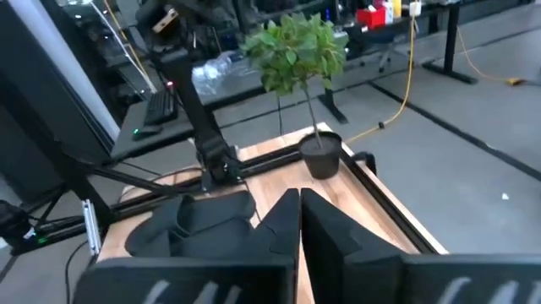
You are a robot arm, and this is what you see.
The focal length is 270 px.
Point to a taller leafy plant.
[295, 46]

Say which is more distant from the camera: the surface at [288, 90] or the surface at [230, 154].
The surface at [230, 154].

